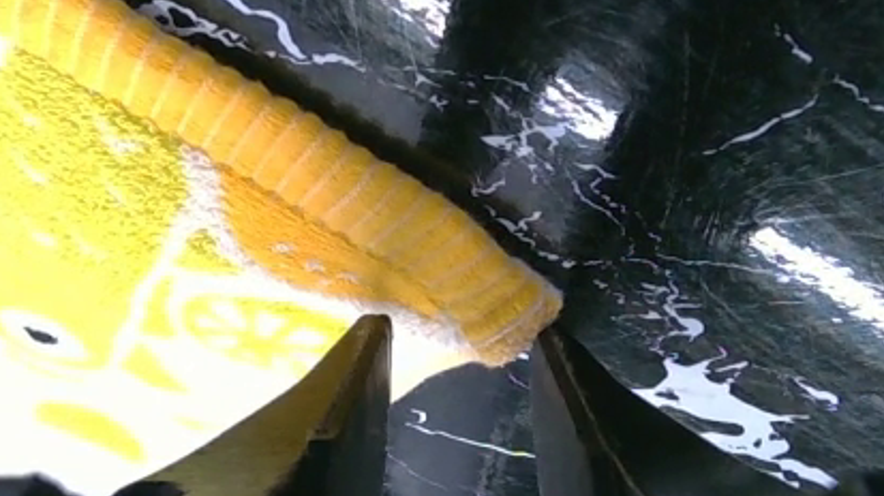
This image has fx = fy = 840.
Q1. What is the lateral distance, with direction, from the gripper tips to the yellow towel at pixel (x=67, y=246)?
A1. Left: 0.08 m.

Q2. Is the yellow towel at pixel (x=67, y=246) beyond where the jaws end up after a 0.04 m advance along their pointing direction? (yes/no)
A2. No.

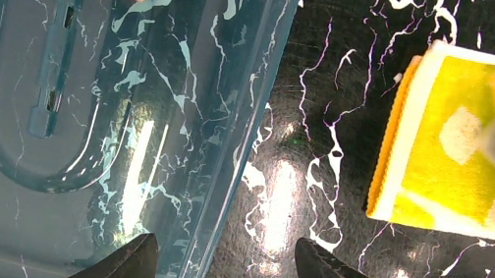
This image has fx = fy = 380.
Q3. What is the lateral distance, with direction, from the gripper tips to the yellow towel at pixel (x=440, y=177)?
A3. Right: 0.15 m.

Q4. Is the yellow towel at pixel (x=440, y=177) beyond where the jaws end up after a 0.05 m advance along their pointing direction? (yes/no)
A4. Yes.

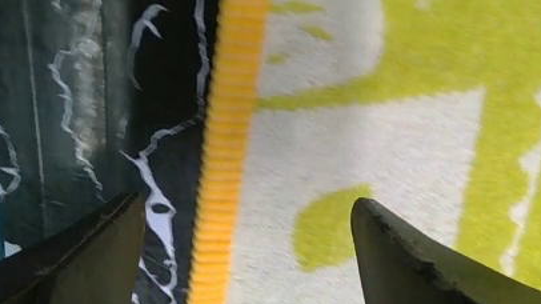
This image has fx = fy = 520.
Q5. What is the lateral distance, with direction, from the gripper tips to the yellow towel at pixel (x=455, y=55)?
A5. Right: 0.07 m.

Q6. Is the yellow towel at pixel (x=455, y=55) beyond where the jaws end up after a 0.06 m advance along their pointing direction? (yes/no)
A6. No.

